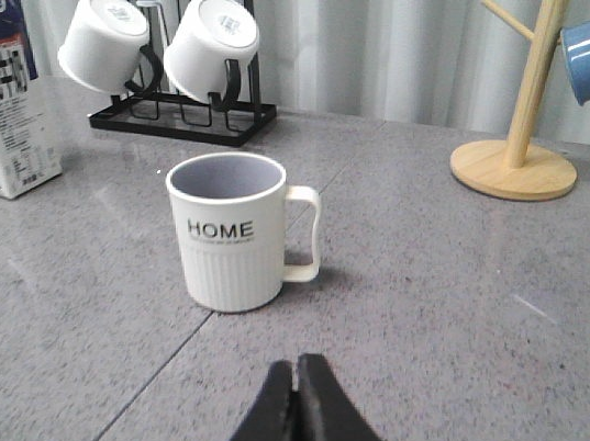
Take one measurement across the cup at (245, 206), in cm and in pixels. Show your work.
Real size ≈ 11.4 cm
Endpoints: (235, 152), (265, 303)
Apparent size = √((265 − 235)² + (303 − 152)²) = 154 px
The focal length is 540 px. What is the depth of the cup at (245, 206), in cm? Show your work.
Distance from the camera = focal length × real size ÷ apparent size = 540 × 11.4 ÷ 154 = 40.0 cm
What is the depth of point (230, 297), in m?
0.390
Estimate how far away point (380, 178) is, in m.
0.594
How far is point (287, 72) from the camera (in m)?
0.800
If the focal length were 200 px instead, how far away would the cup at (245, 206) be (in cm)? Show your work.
Distance from the camera = focal length × real size ÷ apparent size = 200 × 11.4 ÷ 154 = 14.8 cm
